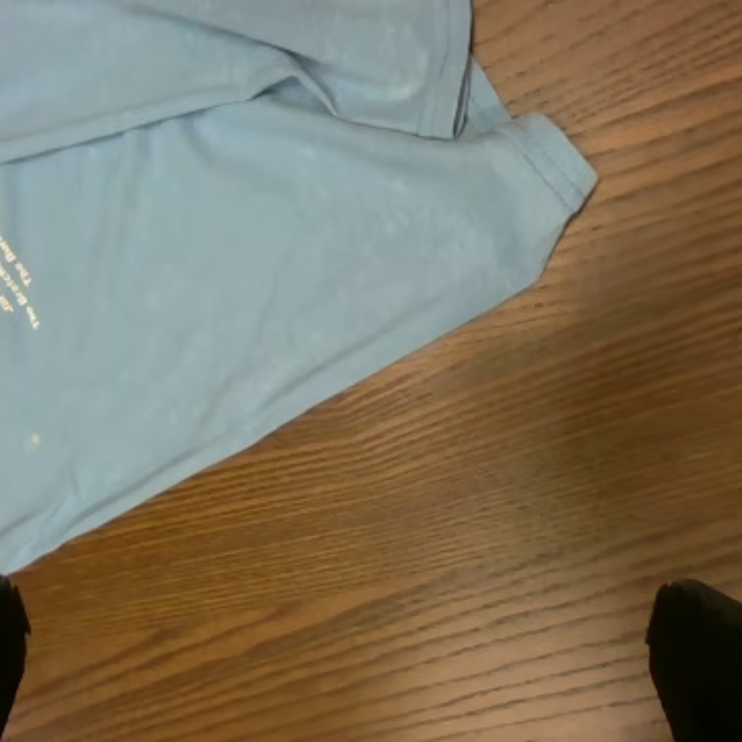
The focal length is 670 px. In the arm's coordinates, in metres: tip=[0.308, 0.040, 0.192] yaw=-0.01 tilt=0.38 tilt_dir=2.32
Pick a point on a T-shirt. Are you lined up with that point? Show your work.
T-shirt: at (87, 281)
Spot straight below the gripper: (464, 380)
Error right in the image: about -0.186 m
Error up in the image: about 0.040 m
Image right, in the arm's axes = (cos(yaw), sin(yaw)) = (cos(-0.01), sin(-0.01)) = (1.000, -0.010)
Image up, in the arm's axes = (-sin(yaw), cos(yaw)) = (0.010, 1.000)
Move = error right * image right + error up * image up = -0.186 * (1.000, -0.010) + 0.040 * (0.010, 1.000) = (-0.186, 0.042) m
Target = tip + move = (0.308, 0.040) + (-0.186, 0.042) = (0.122, 0.082) m
Distance to move = sqrt((-0.186)^2 + 0.042^2) = 0.191 m
Lined up (within 0.02 m)? 0.191 >= 0.02, so no
